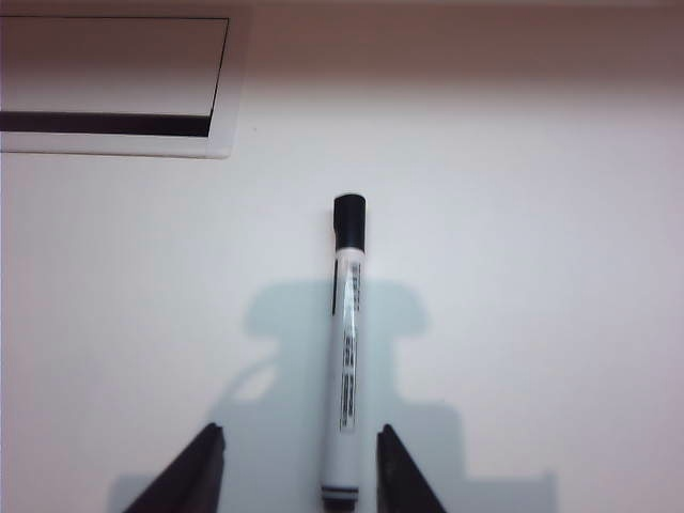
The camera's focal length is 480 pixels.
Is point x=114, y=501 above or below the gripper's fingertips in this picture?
below
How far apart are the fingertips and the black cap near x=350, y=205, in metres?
0.169
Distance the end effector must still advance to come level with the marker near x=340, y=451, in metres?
0.072
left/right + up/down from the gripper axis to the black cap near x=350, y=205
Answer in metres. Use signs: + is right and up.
[0.006, -0.028]
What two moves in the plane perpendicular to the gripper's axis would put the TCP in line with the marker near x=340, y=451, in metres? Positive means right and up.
[0.004, -0.100]
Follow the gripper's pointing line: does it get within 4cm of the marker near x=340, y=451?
no
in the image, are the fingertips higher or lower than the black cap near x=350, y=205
lower
